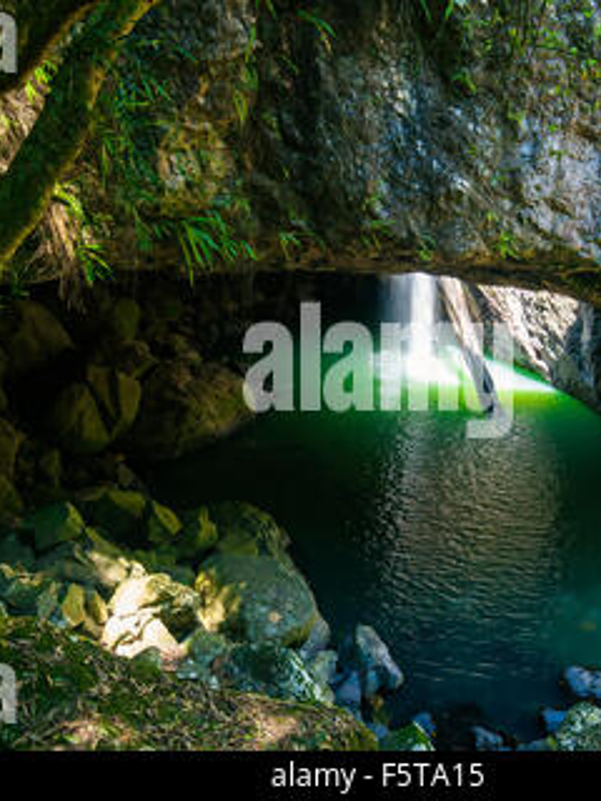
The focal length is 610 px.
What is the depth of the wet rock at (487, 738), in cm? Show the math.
Edges: (472, 727), (507, 749)
Physical span ~ 35.0 cm
Span in pixels = sqrt((507 - 472)**2 + (749 - 727)**2) = 41 px
Depth = focal length * physical span / span in pixels = 610 * 35.0 / 41 = 520.7 cm
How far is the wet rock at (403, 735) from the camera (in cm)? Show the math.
Edges: (378, 740), (433, 740)
Physical span ~ 36.0 cm
Span in pixels = 433 - 378 = 55 px
Depth = focal length * physical span / span in pixels = 610 * 36.0 / 55 = 399.3 cm
